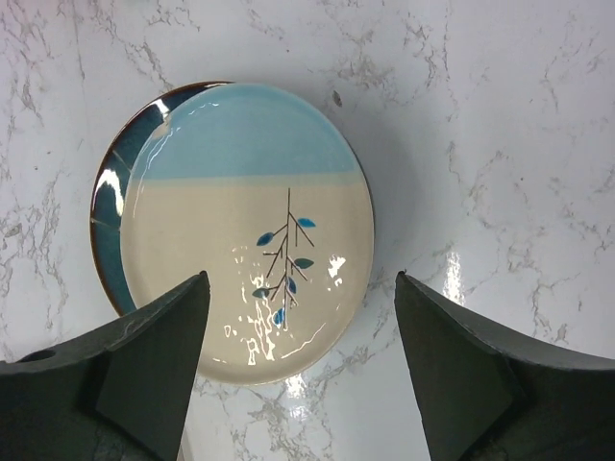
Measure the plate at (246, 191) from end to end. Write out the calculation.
Physical size ~ 20.1 cm
Opposite edges: (241, 383), (246, 85)
Size in the image = sqrt((246 - 241)**2 + (383 - 85)**2) = 298 px
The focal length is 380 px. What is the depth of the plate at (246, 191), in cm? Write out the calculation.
Distance from the camera = focal length * physical size / size in the image = 380 * 20.1 / 298 = 25.6 cm
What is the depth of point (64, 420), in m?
0.061
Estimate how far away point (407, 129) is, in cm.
27.2
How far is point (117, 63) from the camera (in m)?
0.340
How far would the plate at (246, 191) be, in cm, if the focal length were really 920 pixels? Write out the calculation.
Distance from the camera = focal length * physical size / size in the image = 920 * 20.1 / 298 = 62.1 cm
